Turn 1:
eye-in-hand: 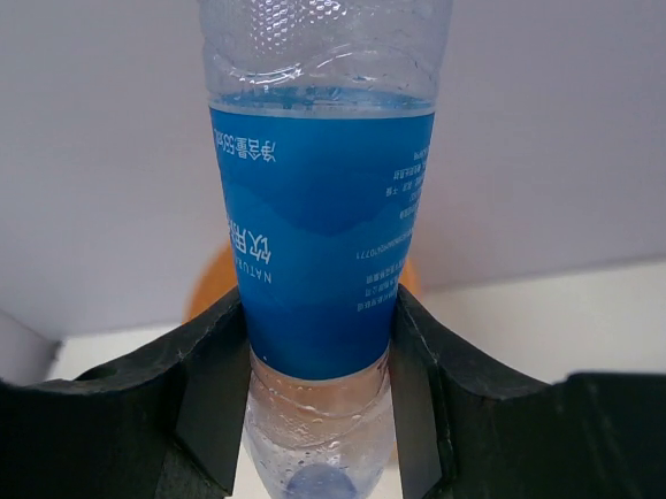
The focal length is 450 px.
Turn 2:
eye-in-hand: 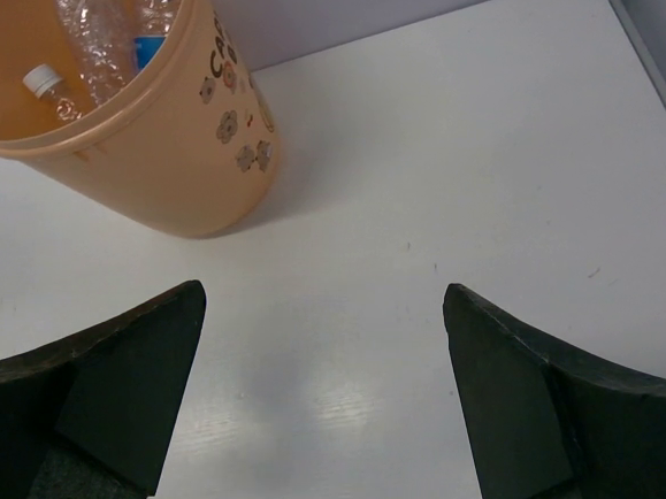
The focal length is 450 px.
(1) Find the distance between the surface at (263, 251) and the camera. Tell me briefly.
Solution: Depth: 20.2 inches.
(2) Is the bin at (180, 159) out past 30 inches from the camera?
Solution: No.
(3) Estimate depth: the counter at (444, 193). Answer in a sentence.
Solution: I'd say 18.8 inches.
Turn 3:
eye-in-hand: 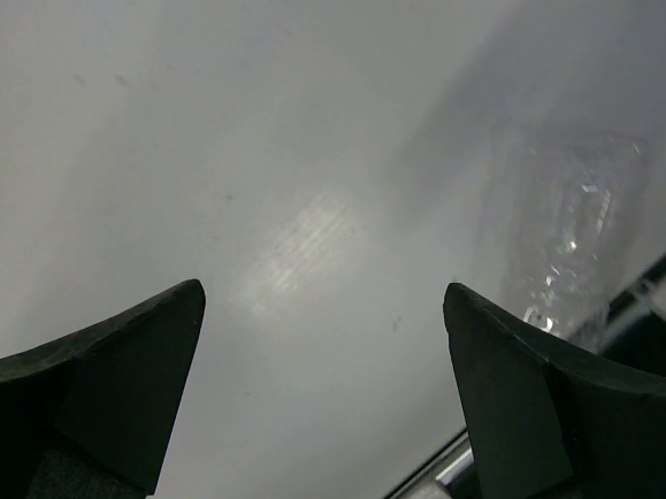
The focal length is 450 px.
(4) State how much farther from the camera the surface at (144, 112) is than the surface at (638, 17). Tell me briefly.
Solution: 2.9 inches farther.
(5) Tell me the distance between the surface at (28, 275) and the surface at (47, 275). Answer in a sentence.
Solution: I get 0.8 inches.
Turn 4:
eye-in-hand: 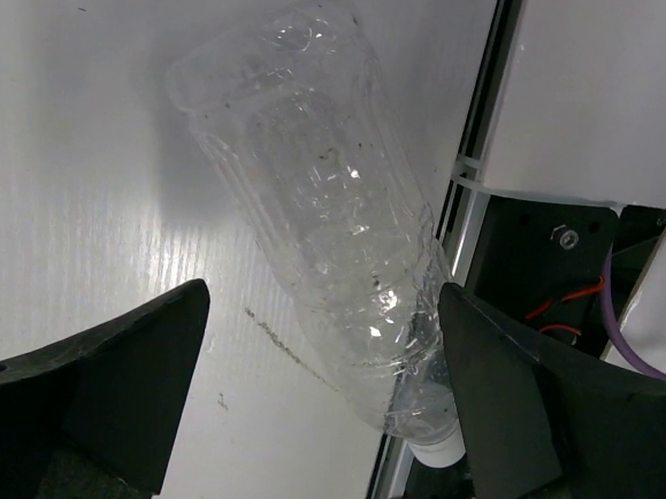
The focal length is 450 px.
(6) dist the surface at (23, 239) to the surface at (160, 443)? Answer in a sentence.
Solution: That's roughly 4.5 inches.
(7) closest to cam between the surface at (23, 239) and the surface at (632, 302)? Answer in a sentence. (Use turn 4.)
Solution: The surface at (23, 239) sits closer.
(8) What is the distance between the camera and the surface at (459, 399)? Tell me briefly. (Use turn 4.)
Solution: About 5.0 inches.
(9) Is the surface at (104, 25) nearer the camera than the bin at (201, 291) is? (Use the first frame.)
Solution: Yes.
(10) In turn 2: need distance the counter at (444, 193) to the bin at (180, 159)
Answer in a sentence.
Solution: It's about 10.5 inches.
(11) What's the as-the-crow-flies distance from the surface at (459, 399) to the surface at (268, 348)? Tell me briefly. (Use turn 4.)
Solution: Approximately 4.7 inches.
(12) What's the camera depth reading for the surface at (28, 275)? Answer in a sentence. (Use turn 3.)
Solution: That's 15.4 inches.
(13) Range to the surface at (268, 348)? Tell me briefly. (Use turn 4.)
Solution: Approximately 8.8 inches.
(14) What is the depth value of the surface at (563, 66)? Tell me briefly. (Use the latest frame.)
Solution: Close to 7.5 inches.
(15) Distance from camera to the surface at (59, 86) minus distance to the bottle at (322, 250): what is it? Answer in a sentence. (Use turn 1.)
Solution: Depth difference is 11.4 inches.
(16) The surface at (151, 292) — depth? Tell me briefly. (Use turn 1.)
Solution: 26.6 inches.
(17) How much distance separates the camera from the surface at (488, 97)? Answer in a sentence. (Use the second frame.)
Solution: The surface at (488, 97) sits about 19.7 inches away.
